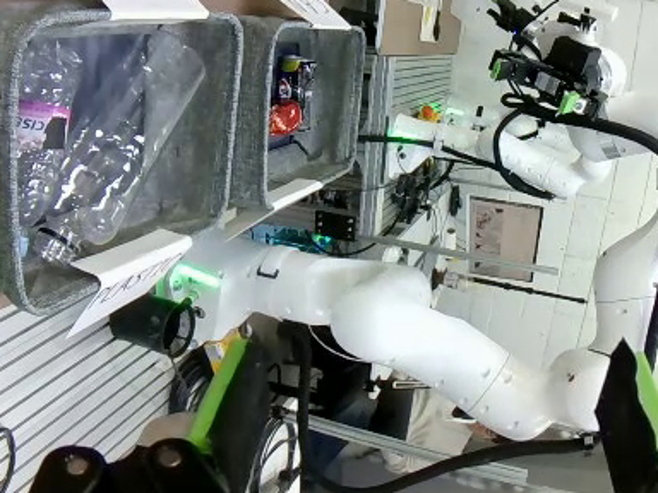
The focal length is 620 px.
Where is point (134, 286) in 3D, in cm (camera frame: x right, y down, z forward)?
(-18.6, 3.9, 57.0)

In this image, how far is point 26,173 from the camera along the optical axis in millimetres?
446

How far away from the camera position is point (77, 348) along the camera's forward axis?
81.1 centimetres

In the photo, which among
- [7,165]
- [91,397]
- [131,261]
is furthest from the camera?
[91,397]

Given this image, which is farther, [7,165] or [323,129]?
[323,129]

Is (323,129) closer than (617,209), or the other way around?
(323,129)

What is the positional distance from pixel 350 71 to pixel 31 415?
0.67 m

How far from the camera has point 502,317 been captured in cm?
320.9

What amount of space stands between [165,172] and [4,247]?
0.25 m

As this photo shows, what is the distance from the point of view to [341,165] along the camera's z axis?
0.97 meters

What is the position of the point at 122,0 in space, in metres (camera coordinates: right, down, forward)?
(-0.162, -0.186, 0.433)

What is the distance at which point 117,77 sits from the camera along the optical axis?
1.788ft

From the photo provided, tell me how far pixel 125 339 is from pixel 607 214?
100.49 inches

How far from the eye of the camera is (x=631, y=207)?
2.73 metres

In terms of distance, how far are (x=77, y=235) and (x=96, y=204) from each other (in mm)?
37

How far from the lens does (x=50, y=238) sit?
0.49 meters

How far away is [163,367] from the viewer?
101.0cm

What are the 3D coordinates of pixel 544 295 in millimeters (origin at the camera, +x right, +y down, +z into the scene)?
(1100, 257, 3034)

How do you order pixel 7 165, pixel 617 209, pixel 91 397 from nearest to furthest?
1. pixel 7 165
2. pixel 91 397
3. pixel 617 209

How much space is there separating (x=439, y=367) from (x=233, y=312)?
12.86 inches

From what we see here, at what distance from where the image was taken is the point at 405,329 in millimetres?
858

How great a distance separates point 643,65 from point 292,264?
7.435 feet

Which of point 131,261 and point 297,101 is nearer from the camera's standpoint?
point 131,261
